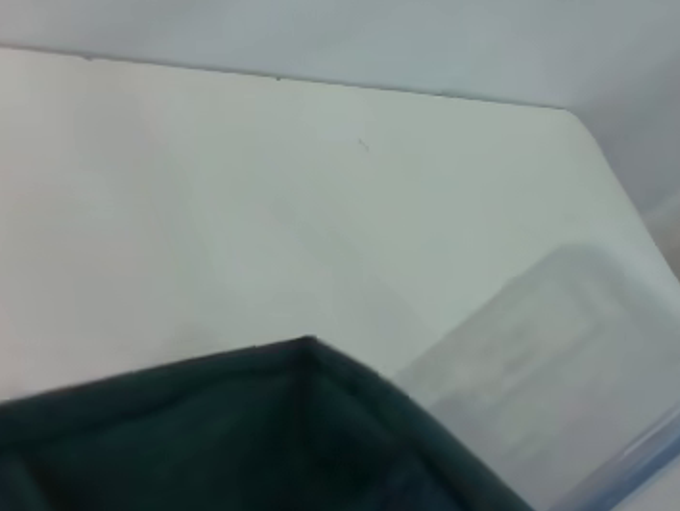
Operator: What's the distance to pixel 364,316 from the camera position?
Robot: 0.557 metres
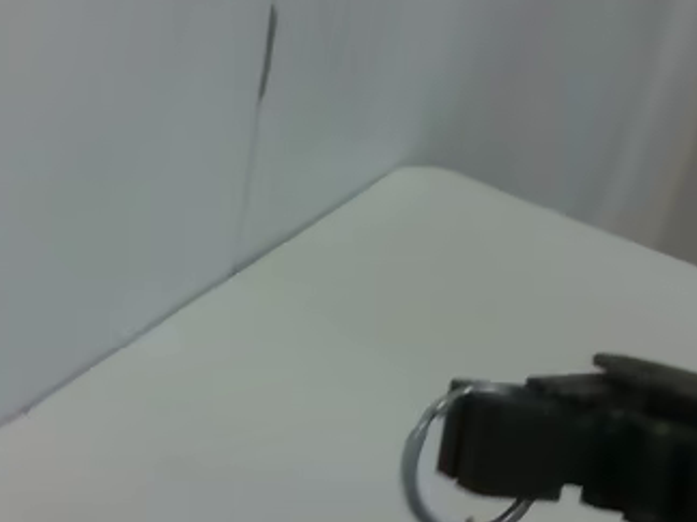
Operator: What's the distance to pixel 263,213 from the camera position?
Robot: 0.661 metres
